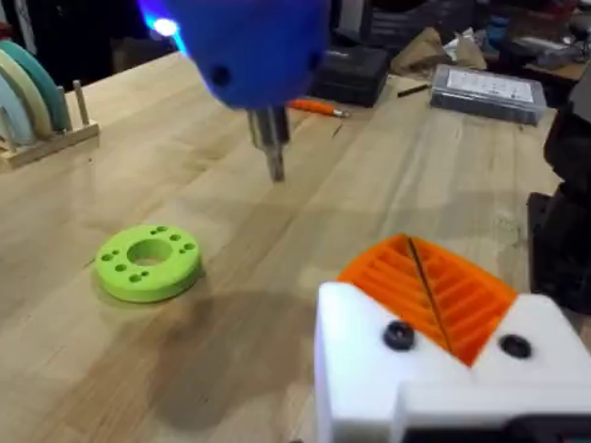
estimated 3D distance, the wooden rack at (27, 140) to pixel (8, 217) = 4.8 inches.
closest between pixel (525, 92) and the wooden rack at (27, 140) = The wooden rack at (27, 140).
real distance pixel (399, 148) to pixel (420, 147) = 1.4 inches.
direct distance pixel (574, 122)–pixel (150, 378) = 16.1 inches.
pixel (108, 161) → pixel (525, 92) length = 28.8 inches.
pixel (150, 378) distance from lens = 12.5 inches.
